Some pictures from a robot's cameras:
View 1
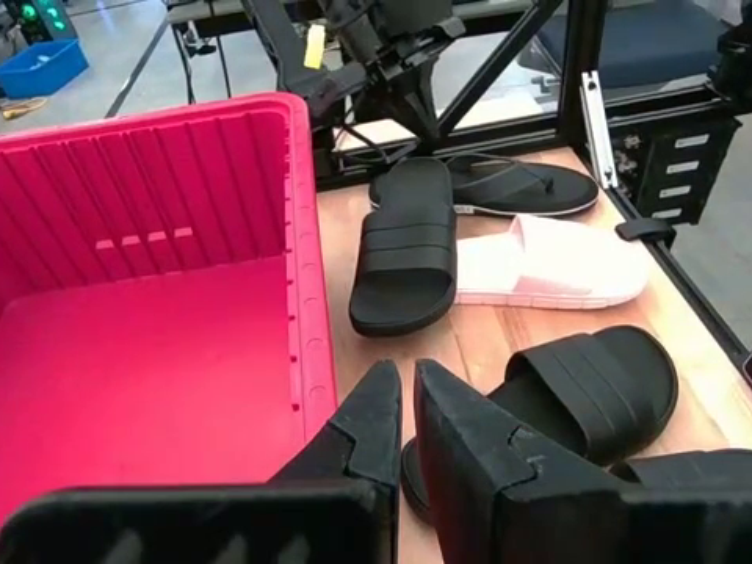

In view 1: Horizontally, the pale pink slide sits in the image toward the right.
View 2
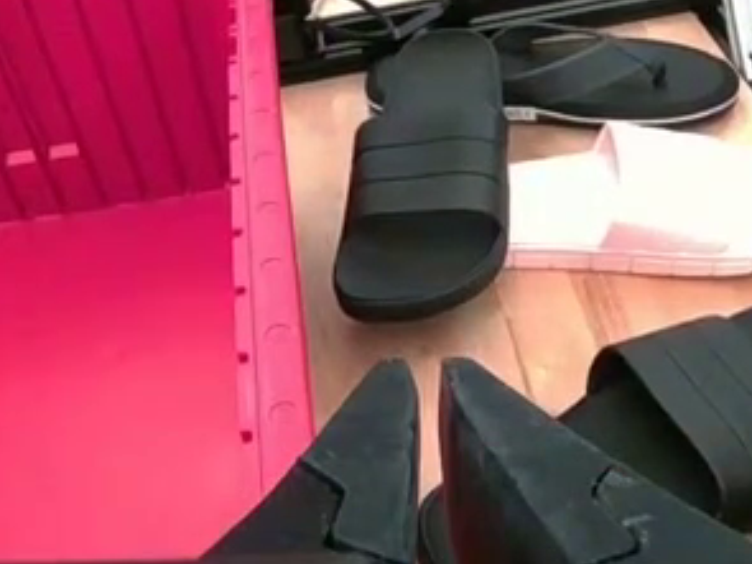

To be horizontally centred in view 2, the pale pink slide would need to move left.
